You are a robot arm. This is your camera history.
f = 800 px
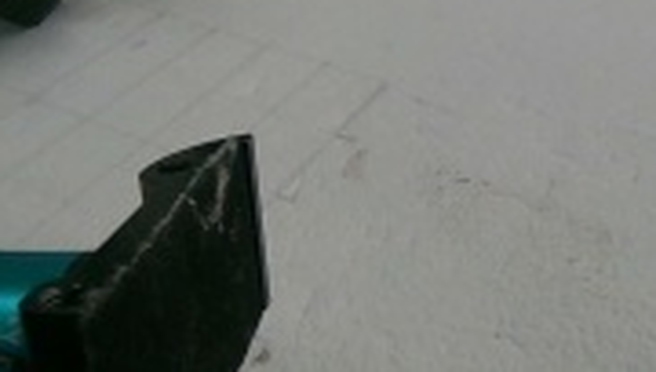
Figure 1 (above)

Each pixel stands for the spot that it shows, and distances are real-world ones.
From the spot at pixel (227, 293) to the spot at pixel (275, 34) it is 15 centimeters.
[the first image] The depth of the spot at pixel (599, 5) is 23 centimeters.
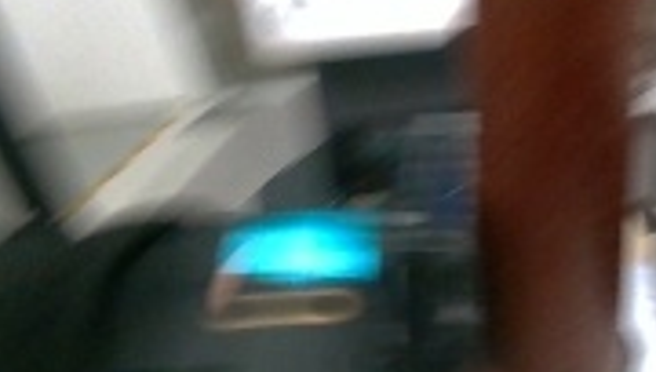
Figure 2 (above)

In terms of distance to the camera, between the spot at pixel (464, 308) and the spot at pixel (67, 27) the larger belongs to the spot at pixel (67, 27).
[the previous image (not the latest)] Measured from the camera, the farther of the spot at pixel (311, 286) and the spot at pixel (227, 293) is the spot at pixel (311, 286).
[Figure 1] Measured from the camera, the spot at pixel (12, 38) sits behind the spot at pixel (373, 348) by 9 centimeters.
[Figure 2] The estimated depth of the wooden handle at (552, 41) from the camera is 7 centimeters.
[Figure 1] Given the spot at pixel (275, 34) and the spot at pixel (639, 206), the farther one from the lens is the spot at pixel (275, 34).
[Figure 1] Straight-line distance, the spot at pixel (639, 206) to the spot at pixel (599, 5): 9 centimeters.
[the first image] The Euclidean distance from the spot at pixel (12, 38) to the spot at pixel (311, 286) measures 13 centimeters.
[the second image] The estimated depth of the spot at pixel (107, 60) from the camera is 258 centimeters.
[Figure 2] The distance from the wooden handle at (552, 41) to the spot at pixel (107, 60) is 262 centimeters.
